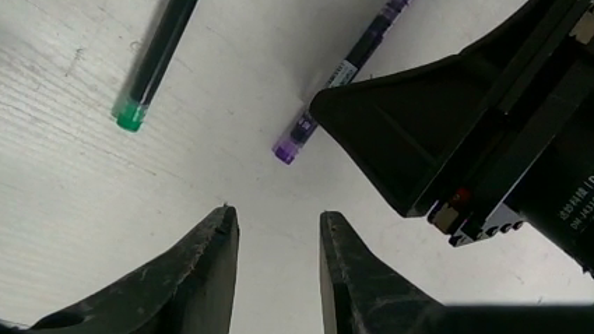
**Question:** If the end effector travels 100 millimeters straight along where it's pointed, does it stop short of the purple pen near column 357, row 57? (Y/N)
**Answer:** Y

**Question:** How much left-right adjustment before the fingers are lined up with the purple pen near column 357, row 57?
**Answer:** Centering the tool tip on the purple pen near column 357, row 57 calls for a sideways translation of 0.033 meters to the right.

